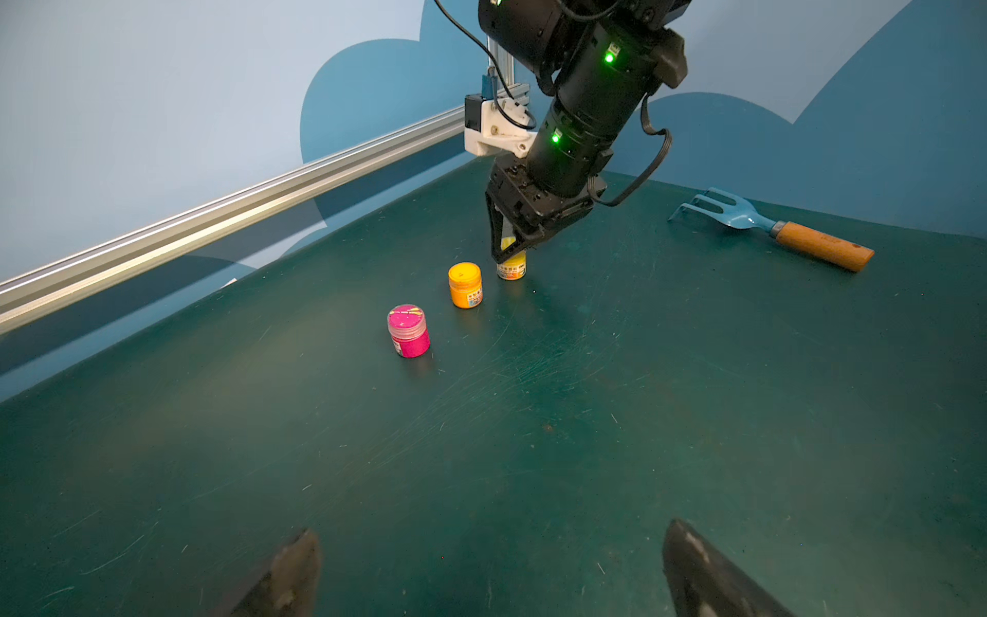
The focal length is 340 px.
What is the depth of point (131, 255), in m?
0.346
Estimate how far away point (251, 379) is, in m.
0.309
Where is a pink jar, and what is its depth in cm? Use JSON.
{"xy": [406, 320], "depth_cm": 29.4}
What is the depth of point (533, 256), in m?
0.413
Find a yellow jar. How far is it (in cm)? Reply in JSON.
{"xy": [464, 273], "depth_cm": 34.3}
